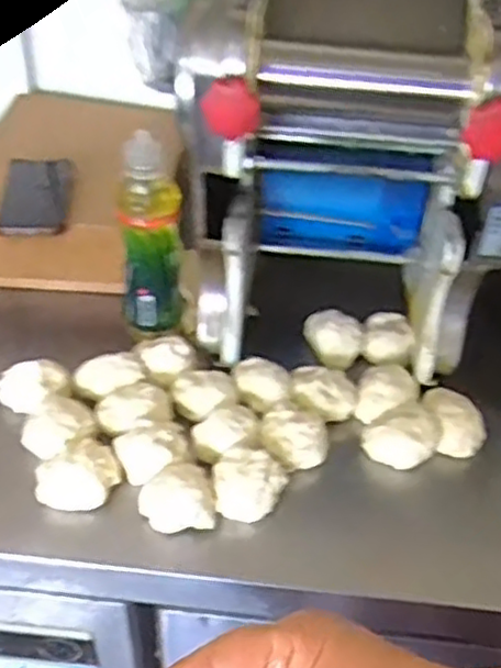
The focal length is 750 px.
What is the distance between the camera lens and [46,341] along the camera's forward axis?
3.126 ft

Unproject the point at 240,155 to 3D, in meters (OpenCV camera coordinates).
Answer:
(-0.008, -0.149, 0.695)

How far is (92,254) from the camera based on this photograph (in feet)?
2.95

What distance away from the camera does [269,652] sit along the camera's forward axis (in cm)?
26.8

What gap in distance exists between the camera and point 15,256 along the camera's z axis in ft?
3.00

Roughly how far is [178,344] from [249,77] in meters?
0.29

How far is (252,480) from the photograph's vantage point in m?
0.68

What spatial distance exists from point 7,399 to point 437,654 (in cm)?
51.4

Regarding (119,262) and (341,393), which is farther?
(119,262)

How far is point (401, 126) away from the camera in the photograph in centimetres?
72.8

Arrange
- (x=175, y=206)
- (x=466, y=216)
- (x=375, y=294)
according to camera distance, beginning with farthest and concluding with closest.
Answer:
(x=375, y=294) > (x=175, y=206) > (x=466, y=216)

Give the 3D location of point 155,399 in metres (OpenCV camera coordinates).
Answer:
(-0.097, 0.070, 0.773)

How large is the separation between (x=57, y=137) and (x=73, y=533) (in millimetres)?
556

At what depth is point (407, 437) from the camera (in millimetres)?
740

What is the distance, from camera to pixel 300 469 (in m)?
0.72

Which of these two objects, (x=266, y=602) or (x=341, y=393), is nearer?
(x=266, y=602)

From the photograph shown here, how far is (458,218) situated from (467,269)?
0.06 metres

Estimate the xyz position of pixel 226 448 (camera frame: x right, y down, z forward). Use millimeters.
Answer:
(-23, 114, 725)

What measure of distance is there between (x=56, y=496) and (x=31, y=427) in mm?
95

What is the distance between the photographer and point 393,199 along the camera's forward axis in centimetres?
87.2

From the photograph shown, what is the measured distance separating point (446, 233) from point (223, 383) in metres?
0.27

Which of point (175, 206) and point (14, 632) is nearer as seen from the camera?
point (14, 632)

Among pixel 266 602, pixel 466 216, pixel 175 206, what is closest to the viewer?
pixel 266 602
